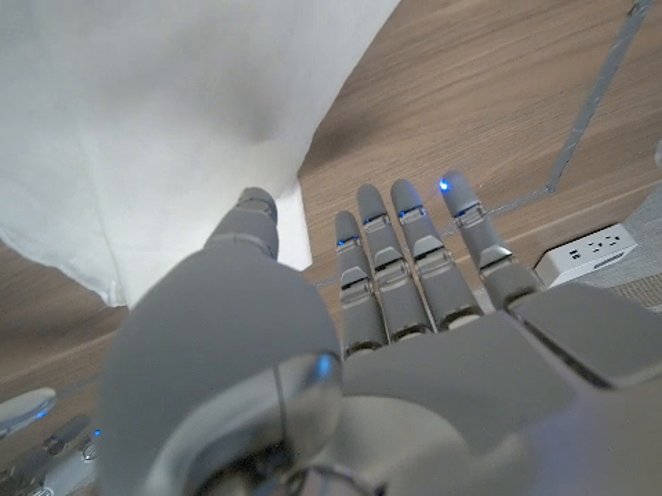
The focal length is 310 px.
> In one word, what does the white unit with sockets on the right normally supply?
Electricity
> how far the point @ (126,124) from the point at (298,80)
I'd say 10.0 centimetres.
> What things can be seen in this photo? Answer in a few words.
Grey robot hand, white sheet-like material, wooden surface, white power outlet unit
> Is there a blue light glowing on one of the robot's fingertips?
Yes, a bright blue light is glowing on one of the fingertips.
